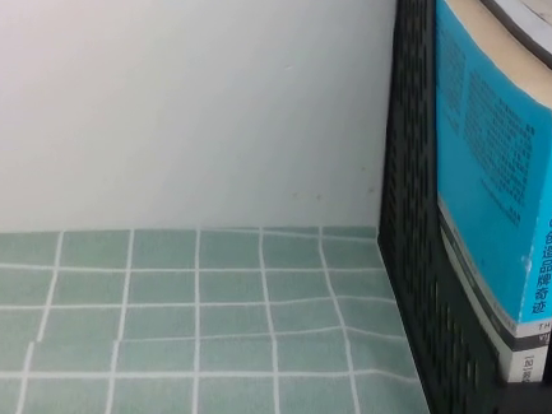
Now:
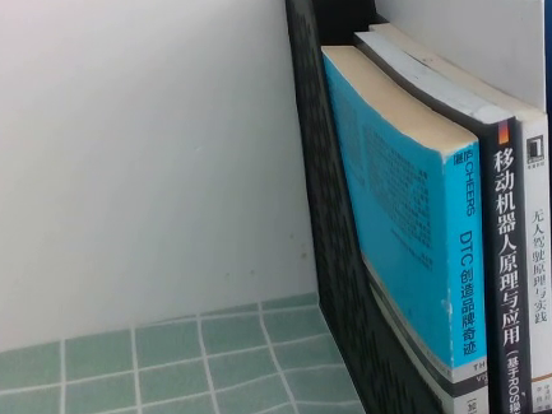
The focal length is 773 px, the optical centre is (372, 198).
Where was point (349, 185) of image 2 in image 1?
[439, 128]
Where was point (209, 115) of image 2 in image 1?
[306, 35]
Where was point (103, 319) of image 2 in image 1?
[173, 216]
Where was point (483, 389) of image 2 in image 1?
[543, 348]
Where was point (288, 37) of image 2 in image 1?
out of view
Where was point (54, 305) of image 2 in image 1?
[129, 194]
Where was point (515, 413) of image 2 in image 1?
out of view
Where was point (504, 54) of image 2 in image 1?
out of view
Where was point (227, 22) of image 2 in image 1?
out of view
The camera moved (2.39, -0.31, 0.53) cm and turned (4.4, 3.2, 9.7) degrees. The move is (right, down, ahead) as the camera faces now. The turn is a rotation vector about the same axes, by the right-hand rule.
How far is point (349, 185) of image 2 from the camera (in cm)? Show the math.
Match in image 1: (439, 128)
Lens distortion: small
Without the rotation = (439, 128) rotated by (-4.4, -3.2, -9.7) degrees = (388, 181)
Shift in x = 388 - 349 = 39 px
Pixels from centre = 388 - 372 = 16 px
Depth = (focal length × move right - pixels from centre × move ahead) / shift = (773 × 2.39 - 16 × 0.53) / 39 = (1847.47 - 8.48) / 39 = 1838.99 / 39 = 47.2 cm
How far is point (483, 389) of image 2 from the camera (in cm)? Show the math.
Match in image 1: (543, 348)
Lens distortion: small
Without the rotation = (543, 348) rotated by (-4.4, -3.2, -9.7) degrees = (529, 381)
Shift in x = 529 - 483 = 46 px
Pixels from centre = 529 - 372 = 157 px
Depth = (focal length × move right - pixels from centre × move ahead) / shift = (773 × 2.39 - 157 × 0.53) / 46 = (1847.47 - 83.21) / 46 = 1764.26 / 46 = 38.4 cm
